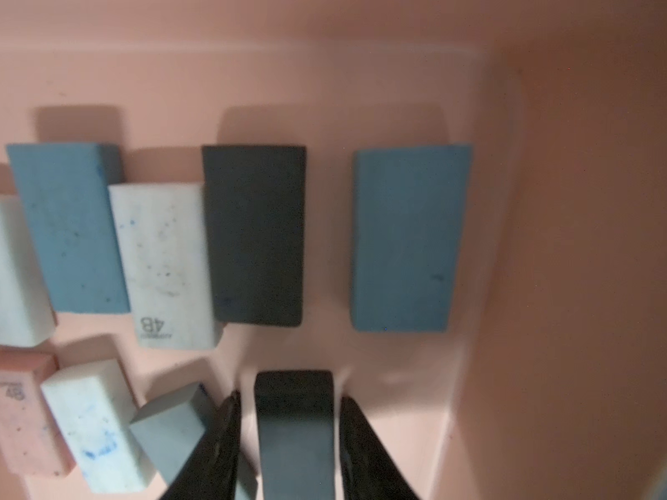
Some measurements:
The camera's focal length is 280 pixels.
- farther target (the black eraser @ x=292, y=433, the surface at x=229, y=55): the black eraser @ x=292, y=433
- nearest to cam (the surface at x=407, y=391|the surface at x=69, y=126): the surface at x=69, y=126
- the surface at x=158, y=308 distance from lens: 2.9 inches
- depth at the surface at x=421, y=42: 2.6 inches
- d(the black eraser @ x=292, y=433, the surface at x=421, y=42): 4.1 inches
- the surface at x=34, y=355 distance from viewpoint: 3.3 inches
